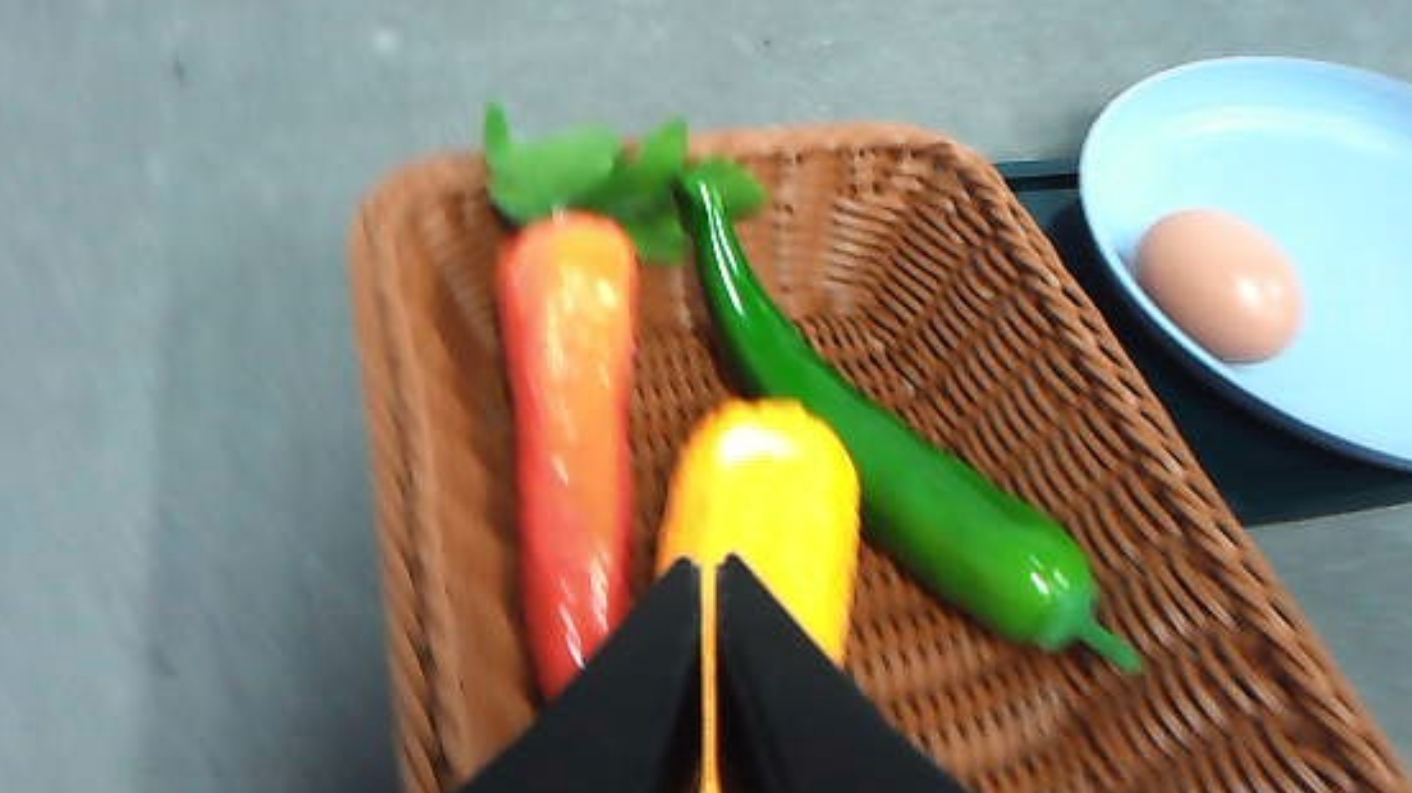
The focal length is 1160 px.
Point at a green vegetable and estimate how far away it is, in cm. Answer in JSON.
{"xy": [978, 543], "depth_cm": 29.6}
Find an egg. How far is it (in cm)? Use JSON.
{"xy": [1216, 274], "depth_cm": 39.2}
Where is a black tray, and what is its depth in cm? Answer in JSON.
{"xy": [1272, 474], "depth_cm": 37.7}
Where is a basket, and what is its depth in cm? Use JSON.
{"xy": [1229, 778], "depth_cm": 26.6}
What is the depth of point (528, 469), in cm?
29.5
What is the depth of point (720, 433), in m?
0.293
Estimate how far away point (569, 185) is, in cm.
33.5
